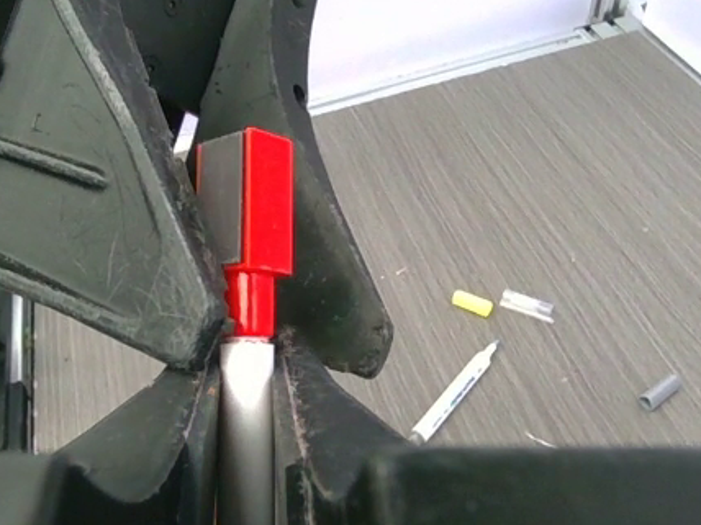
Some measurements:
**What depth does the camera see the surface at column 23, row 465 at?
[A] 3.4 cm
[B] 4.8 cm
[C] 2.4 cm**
[A] 3.4 cm

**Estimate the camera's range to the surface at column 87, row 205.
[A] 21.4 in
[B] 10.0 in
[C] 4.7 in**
[C] 4.7 in

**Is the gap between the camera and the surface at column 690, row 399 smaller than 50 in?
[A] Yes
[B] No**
[A] Yes

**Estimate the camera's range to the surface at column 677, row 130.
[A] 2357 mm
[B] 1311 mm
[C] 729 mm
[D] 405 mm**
[C] 729 mm

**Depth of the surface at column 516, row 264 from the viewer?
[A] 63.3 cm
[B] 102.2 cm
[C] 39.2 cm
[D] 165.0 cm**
[A] 63.3 cm

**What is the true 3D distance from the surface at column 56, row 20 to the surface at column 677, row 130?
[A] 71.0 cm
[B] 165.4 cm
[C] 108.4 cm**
[A] 71.0 cm

